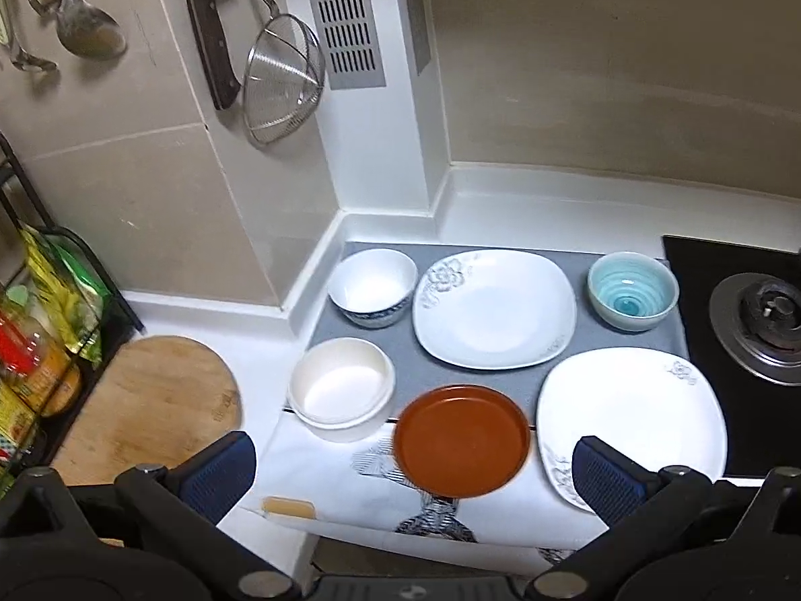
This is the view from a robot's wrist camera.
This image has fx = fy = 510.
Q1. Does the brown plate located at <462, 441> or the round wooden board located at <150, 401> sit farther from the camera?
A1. the round wooden board

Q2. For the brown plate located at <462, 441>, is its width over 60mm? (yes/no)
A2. yes

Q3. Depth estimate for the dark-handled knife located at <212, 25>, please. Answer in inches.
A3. 15.8in

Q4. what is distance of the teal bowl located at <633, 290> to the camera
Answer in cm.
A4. 65.9cm

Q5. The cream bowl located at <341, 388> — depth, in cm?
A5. 61.6cm

